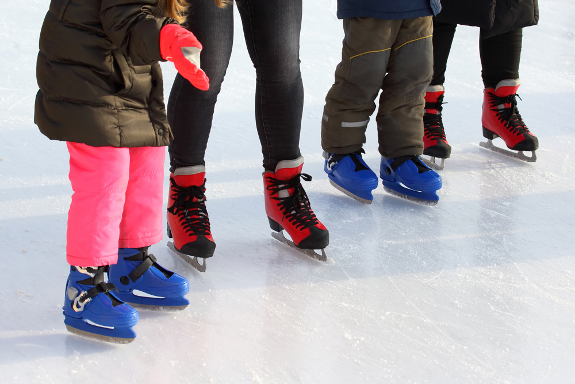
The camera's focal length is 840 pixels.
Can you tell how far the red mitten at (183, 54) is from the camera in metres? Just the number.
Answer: 1.70
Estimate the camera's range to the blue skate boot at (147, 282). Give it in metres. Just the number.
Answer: 2.06
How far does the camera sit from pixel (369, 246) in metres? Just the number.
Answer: 2.42
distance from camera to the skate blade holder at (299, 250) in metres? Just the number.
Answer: 2.38
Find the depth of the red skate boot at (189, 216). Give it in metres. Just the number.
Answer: 2.27
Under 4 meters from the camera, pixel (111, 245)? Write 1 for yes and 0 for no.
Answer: 1
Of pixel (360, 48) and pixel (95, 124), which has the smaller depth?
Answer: pixel (95, 124)
